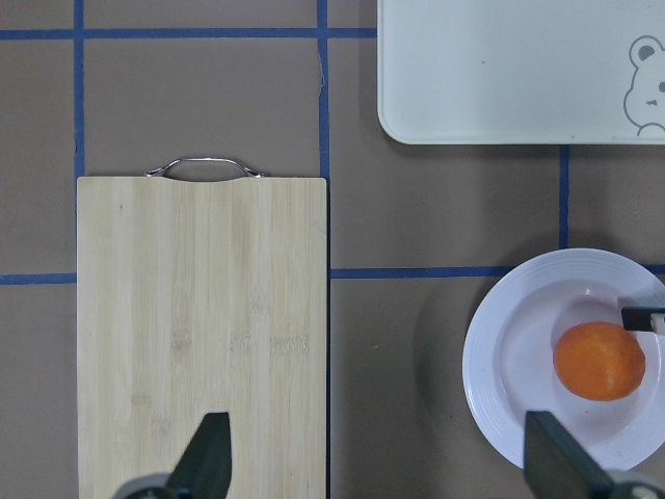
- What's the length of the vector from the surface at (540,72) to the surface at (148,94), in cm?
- 39.0 centimeters
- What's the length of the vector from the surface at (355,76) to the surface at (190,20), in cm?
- 17.1 centimeters
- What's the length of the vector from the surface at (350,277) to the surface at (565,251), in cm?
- 20.6 centimeters
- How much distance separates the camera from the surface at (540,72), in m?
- 0.479 meters
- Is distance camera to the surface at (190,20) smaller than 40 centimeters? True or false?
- false
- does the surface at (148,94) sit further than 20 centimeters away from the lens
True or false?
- true
